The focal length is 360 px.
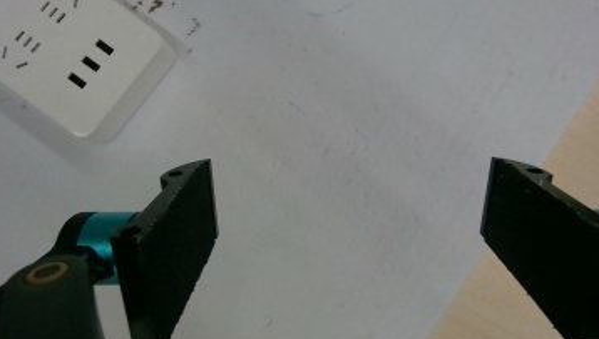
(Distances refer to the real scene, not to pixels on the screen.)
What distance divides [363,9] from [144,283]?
0.270 meters

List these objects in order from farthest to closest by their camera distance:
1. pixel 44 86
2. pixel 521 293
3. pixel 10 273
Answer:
pixel 521 293
pixel 10 273
pixel 44 86

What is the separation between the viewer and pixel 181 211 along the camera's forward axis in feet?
0.268

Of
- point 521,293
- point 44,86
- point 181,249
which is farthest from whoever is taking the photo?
point 521,293

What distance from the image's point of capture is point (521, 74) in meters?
0.284

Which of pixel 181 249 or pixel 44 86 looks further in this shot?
pixel 44 86

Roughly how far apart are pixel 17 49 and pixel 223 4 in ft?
0.453

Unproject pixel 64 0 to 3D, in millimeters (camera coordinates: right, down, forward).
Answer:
(-154, -111, 238)

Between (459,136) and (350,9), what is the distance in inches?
5.15

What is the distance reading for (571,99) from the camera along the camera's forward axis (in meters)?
0.285

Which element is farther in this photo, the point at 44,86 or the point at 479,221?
the point at 479,221

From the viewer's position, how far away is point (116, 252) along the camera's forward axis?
0.212 ft

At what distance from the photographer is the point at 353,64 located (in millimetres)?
277

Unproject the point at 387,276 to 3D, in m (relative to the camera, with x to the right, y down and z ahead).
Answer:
(0.066, 0.080, 0.271)

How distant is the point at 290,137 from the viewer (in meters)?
0.272

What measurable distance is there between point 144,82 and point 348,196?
0.166 meters

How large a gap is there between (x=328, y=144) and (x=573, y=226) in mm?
207

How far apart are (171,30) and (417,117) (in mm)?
198

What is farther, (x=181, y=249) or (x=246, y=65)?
(x=246, y=65)

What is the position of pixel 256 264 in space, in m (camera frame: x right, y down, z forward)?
(-0.031, 0.069, 0.267)

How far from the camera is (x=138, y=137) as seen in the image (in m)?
0.266

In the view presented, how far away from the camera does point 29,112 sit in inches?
10.33

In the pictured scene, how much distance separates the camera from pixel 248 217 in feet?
0.880
